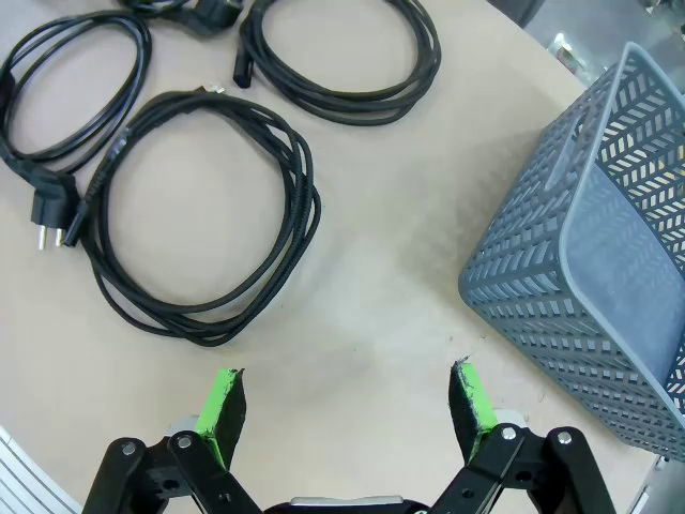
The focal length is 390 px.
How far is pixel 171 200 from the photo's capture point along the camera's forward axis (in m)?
0.246

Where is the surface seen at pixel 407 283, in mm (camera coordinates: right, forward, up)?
(44, 265, -13)

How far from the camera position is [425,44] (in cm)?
28.6

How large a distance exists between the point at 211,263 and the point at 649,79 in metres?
0.353

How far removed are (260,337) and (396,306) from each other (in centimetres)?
9.3

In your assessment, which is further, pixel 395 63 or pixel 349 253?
pixel 395 63

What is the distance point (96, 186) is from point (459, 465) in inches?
12.75

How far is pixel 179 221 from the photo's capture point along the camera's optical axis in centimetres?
24.5

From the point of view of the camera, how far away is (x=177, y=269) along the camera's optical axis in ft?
0.788

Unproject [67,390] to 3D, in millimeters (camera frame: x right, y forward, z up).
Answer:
(-194, 214, -88)

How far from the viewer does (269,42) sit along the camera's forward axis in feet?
0.905

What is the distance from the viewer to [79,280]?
8.93 inches

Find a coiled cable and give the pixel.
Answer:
(307, 209)

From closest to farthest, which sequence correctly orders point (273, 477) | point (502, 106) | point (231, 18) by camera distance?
point (273, 477) → point (231, 18) → point (502, 106)

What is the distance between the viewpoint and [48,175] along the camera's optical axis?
0.203 meters

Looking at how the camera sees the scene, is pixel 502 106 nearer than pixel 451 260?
No

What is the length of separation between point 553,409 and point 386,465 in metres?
0.147

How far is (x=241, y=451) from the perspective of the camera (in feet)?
0.753
